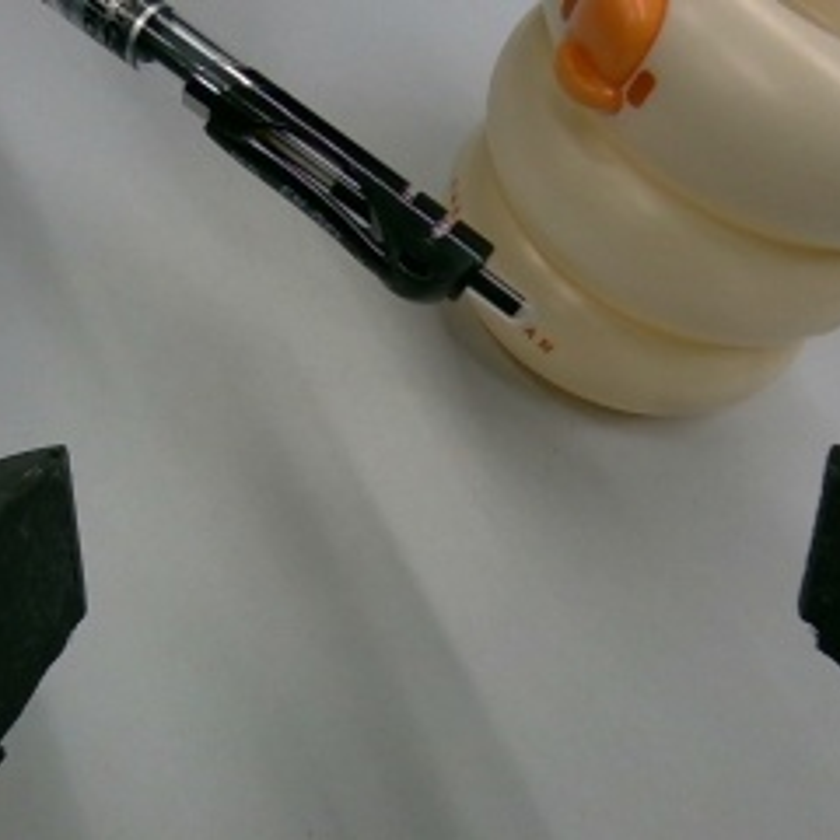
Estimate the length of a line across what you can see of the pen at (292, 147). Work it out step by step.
Real size ≈ 1.2 cm
Edge pixels: (267, 180), (316, 117)
Size in the image = √((316 − 267)² + (180 − 117)²) = 80 px
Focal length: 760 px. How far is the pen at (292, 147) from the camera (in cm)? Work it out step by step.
Depth = focal length × real size ÷ size in the image = 760 × 1.2 ÷ 80 = 11.4 cm
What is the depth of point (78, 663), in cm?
14.2
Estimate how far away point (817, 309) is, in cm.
15.4
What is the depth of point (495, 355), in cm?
19.8
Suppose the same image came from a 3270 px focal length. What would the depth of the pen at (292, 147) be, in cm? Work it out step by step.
Depth = focal length × real size ÷ size in the image = 3270 × 1.2 ÷ 80 = 49.0 cm
